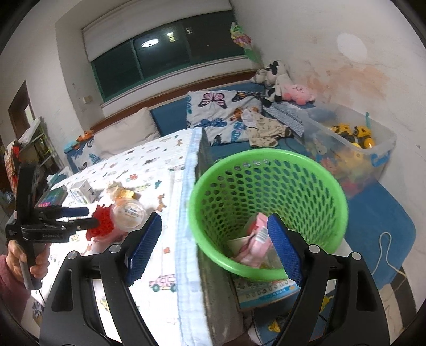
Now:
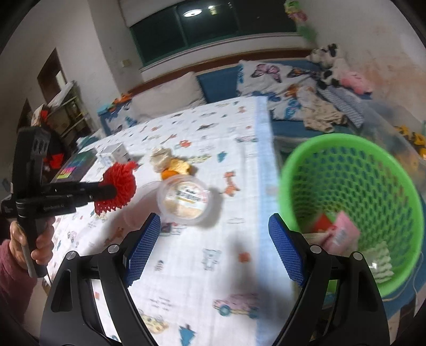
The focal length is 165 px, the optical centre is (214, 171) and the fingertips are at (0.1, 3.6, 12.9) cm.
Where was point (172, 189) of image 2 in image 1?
[121, 208]
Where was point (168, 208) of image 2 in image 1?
[119, 221]
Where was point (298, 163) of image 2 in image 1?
[209, 180]
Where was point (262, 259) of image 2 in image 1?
[177, 250]
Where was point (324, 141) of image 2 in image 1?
[237, 158]
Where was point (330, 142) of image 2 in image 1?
[242, 158]
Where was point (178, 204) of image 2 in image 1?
[125, 218]
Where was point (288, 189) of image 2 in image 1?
[196, 201]
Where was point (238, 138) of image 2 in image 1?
[171, 168]
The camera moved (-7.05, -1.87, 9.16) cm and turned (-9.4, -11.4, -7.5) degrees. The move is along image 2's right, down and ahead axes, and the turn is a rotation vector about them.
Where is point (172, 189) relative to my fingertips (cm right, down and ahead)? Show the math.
Match in image 1: (121, 208)
Lens distortion: too large to triangulate
Estimated depth ~ 21.0 cm
Right of the camera ~ -5.5 cm
Down from the camera ~ 2.3 cm
From the fingertips = (right, down, depth) - fingertips = (-5.5, 2.3, 21.0) - (0.1, 3.6, 12.9) = (-5.6, -1.3, 8.1) cm
Between the fingers? no
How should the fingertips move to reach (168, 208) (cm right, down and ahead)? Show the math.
Match in image 1: (119, 221)
Lens distortion: too large to triangulate
Estimated depth ~ 19.4 cm
Right of the camera ~ -5.6 cm
Down from the camera ~ 4.5 cm
From the fingertips = (right, down, depth) - fingertips = (-5.6, 4.5, 19.4) - (0.1, 3.6, 12.9) = (-5.7, 0.9, 6.5) cm
Between the fingers? no
